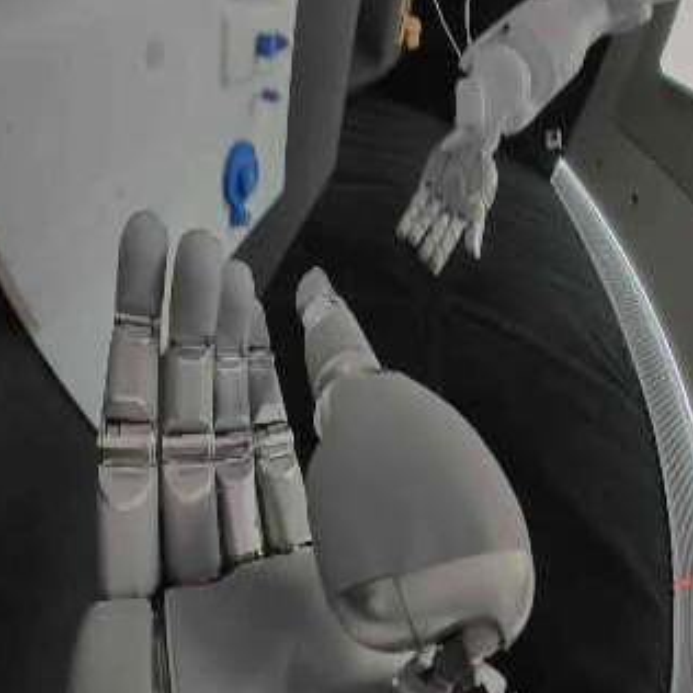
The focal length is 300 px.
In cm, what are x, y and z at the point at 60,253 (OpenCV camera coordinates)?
(-15.1, -4.5, 10.8)

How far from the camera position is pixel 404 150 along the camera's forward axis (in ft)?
6.39

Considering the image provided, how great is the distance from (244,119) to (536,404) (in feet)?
3.75

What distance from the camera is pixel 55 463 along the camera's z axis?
0.13 meters

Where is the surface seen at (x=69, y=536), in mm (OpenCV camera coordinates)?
(-218, 117, 144)

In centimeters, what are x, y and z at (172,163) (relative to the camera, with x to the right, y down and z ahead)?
(-12.9, -11.6, 18.4)

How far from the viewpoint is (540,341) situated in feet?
3.84

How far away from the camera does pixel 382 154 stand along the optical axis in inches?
71.15

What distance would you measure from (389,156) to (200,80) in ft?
6.14

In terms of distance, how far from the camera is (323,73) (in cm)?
48.9

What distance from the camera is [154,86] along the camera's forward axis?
0.14 meters

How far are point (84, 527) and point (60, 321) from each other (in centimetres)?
15.5

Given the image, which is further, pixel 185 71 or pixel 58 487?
pixel 185 71

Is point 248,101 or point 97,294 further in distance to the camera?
point 248,101

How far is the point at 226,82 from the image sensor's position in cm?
21.6

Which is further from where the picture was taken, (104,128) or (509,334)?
(509,334)

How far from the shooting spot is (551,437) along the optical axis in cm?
91.6

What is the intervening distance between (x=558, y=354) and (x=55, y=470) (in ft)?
5.12

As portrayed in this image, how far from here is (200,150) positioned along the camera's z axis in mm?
215

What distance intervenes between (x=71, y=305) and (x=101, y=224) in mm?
44

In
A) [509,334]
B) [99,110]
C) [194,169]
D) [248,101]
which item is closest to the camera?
[99,110]

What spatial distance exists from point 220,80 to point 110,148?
0.418ft

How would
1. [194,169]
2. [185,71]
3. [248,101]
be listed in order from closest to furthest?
[185,71]
[194,169]
[248,101]
